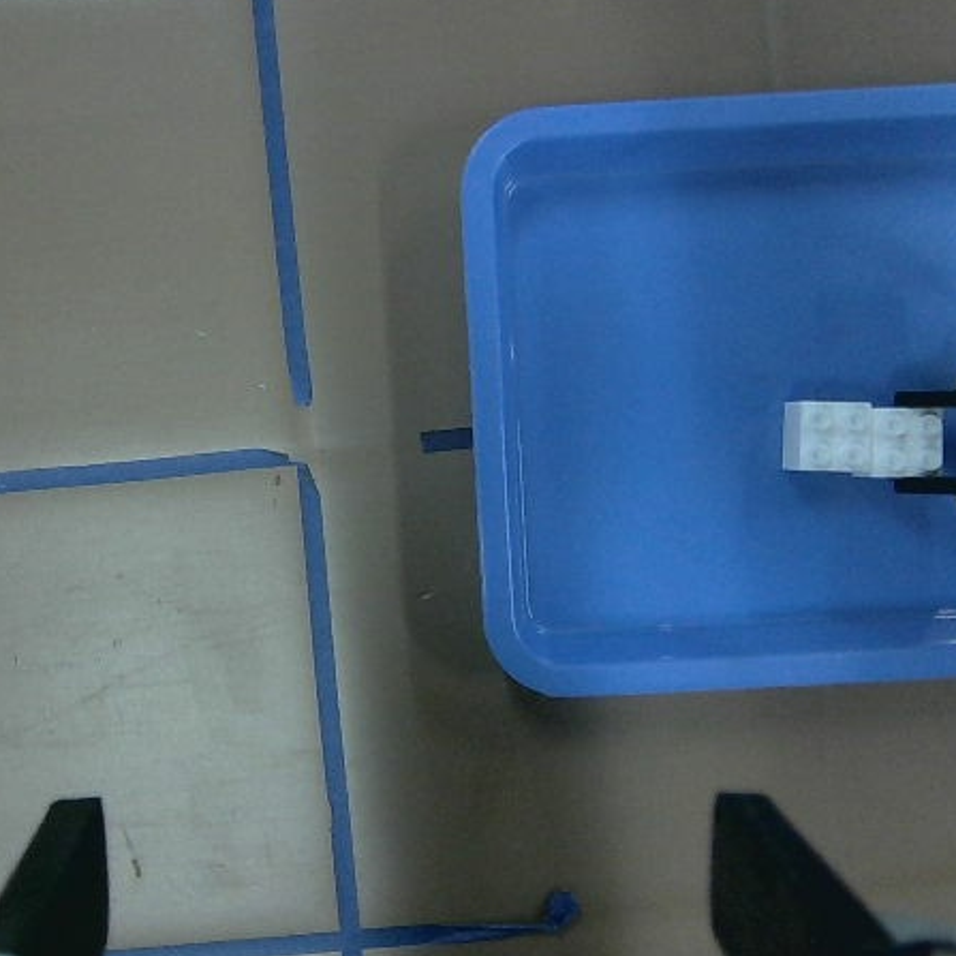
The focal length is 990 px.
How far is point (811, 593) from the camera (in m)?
0.48
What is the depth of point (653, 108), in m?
0.44
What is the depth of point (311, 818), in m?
0.49
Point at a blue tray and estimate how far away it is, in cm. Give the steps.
Position in the image: (689, 266)
Edges: (737, 100), (765, 685)
Size in the image = √((765 - 737)² + (685 - 100)²) = 586 px
Real size ≈ 26.3 cm
Distance from the camera = focal length × real size / size in the image = 990 × 26.3 / 586 = 44.4 cm
